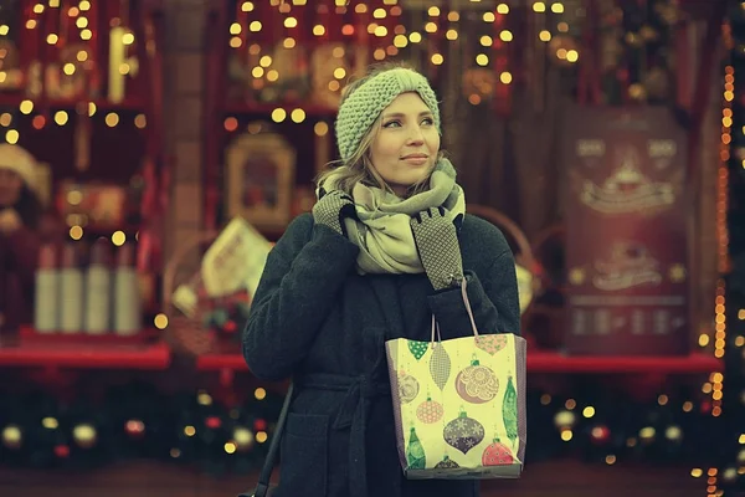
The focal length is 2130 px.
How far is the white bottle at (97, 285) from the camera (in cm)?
896.9
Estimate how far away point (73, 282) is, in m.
9.003
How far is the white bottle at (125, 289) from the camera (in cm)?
899.6
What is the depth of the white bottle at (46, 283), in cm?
901.7
